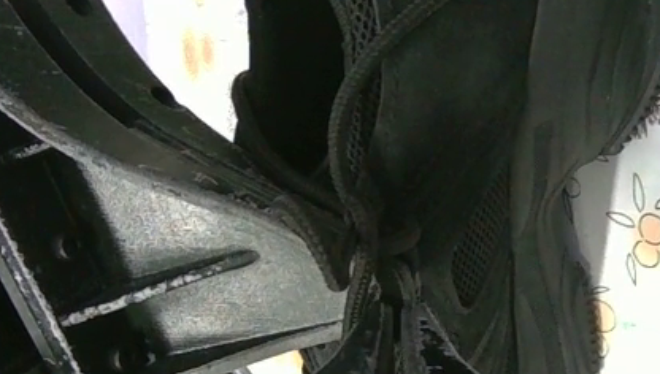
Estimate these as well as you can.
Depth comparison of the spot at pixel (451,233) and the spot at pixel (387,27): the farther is the spot at pixel (451,233).
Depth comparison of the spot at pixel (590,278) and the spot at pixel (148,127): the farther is the spot at pixel (590,278).
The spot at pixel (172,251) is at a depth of 16.1 cm.
